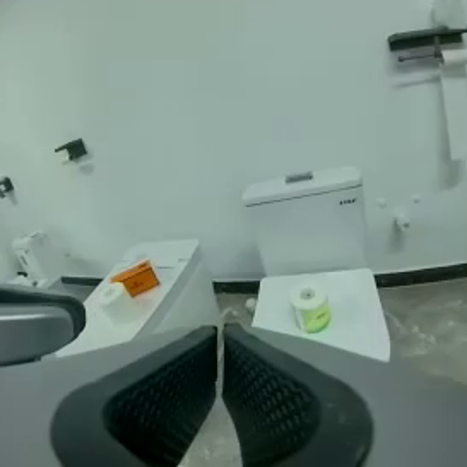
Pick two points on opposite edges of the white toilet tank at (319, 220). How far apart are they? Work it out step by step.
True size ≈ 34.1 cm
Endpoints: (254, 227), (363, 216)
Apparent size = √((363 - 254)² + (227 - 216)²) = 110 px
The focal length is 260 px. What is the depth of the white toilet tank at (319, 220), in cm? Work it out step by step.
Depth = focal length × true size / apparent size = 260 × 34.1 / 110 = 80.6 cm
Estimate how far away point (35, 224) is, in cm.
199.2
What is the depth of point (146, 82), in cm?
114.6
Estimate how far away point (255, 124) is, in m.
1.06
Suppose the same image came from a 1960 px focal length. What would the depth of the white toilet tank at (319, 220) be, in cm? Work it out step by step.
Depth = focal length × true size / apparent size = 1960 × 34.1 / 110 = 607.6 cm
